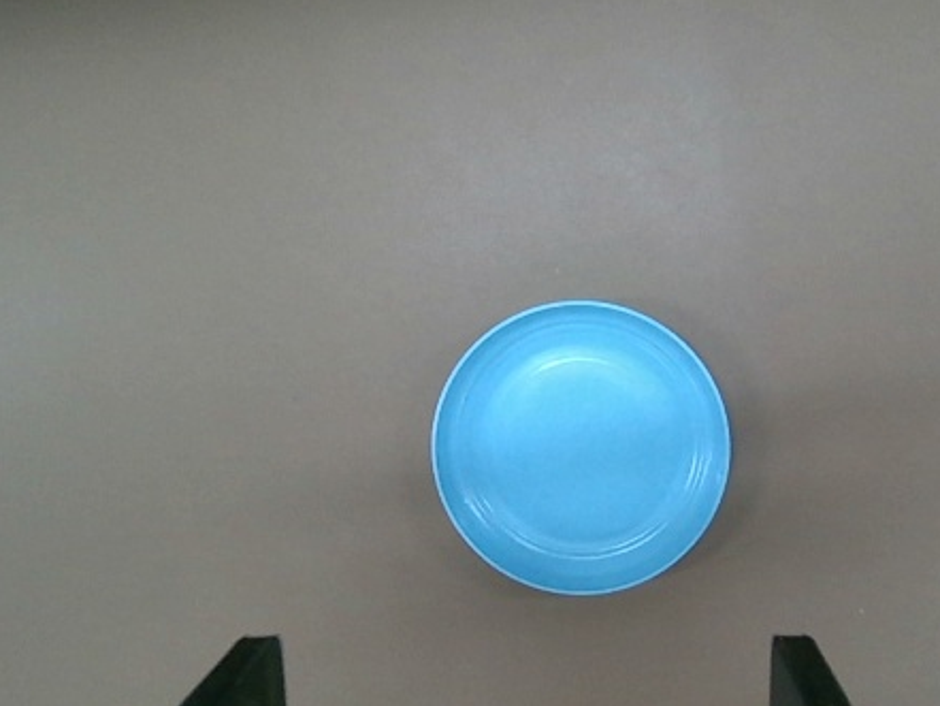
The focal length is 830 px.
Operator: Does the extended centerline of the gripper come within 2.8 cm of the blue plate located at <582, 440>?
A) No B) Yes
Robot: A
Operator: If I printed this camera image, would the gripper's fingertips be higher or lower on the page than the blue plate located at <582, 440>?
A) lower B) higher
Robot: A
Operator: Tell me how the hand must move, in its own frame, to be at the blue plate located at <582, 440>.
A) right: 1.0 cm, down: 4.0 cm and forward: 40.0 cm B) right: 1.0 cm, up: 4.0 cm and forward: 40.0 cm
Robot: A
